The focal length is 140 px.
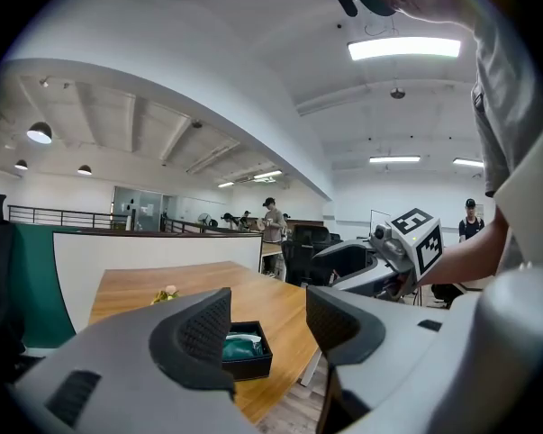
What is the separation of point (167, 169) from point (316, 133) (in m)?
5.482

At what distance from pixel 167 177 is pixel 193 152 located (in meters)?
1.549

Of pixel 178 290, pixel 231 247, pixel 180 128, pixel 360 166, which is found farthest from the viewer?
pixel 360 166

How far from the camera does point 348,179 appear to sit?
4211mm

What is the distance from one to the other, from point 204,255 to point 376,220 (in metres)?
3.914

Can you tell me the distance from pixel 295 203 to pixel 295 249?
410.8 cm

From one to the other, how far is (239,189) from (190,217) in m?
2.278

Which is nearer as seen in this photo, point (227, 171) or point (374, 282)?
point (374, 282)

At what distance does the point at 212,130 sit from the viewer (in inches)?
123.08

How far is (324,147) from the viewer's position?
11.379 ft

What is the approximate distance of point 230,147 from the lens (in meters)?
3.746

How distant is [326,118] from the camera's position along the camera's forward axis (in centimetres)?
240.9

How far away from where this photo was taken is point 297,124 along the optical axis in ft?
7.914

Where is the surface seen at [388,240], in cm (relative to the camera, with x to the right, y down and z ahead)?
(17.9, 3.6, 17.0)

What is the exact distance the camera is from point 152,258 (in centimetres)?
73.1

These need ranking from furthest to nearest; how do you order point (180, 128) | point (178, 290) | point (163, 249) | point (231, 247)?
1. point (180, 128)
2. point (231, 247)
3. point (163, 249)
4. point (178, 290)

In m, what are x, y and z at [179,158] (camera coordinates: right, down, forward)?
(-3.657, -2.384, 4.567)

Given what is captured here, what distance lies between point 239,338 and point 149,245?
884 millimetres

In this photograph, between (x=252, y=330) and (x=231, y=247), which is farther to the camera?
(x=231, y=247)

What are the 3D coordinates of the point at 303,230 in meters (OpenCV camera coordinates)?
(0.275, 0.114, 1.165)

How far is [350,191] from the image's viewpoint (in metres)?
4.147

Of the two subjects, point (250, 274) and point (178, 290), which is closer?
point (178, 290)

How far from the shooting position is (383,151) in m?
2.944
